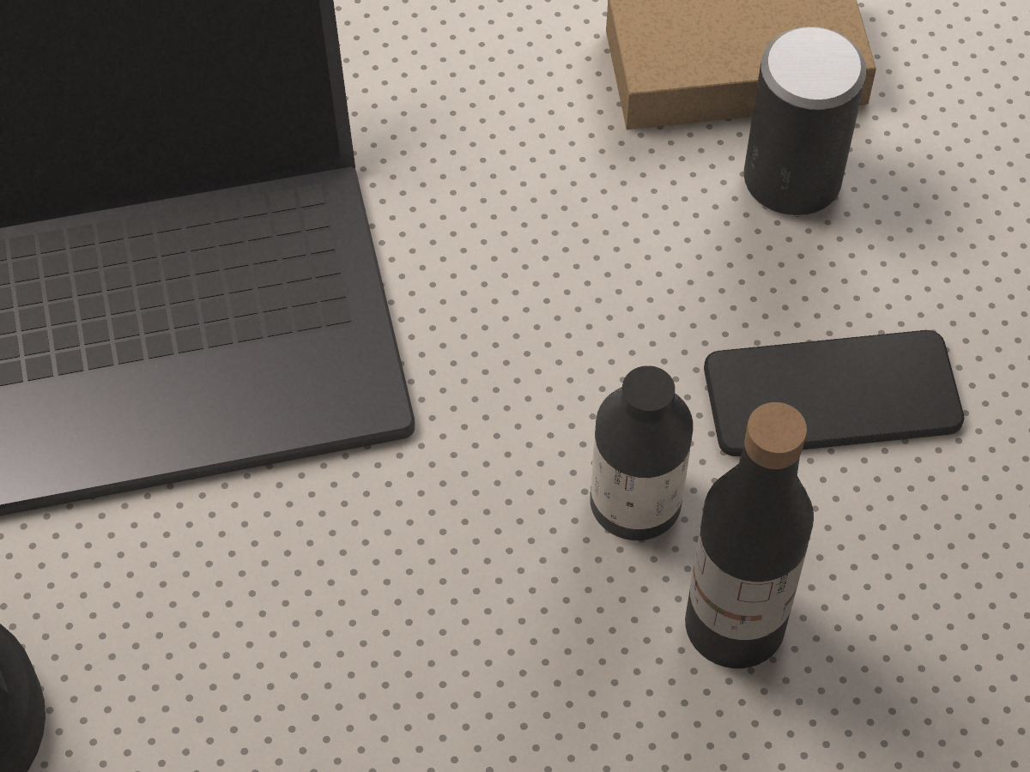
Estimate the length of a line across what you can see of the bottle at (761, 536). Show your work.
Physical size ~ 5.8 cm
Endpoints: (700, 525), (806, 544)
Size in the image = sqrt((806 - 700)**2 + (544 - 525)**2) = 108 px
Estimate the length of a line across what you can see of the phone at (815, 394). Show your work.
Physical size ~ 15.6 cm
Endpoints: (711, 405), (954, 380)
Size in the image = sqrt((954 - 711)**2 + (405 - 380)**2) = 244 px
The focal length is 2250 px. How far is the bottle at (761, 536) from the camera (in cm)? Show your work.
Depth = focal length * physical size / size in the image = 2250 * 5.8 / 108 = 120.8 cm
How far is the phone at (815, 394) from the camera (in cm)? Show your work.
Depth = focal length * physical size / size in the image = 2250 * 15.6 / 244 = 143.9 cm
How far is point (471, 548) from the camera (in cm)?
136.5
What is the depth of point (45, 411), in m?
1.40
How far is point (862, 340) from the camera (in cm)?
143.6
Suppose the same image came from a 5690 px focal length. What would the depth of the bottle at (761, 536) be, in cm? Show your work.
Depth = focal length * physical size / size in the image = 5690 * 5.8 / 108 = 305.6 cm
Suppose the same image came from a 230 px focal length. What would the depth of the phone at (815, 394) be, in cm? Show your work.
Depth = focal length * physical size / size in the image = 230 * 15.6 / 244 = 14.7 cm
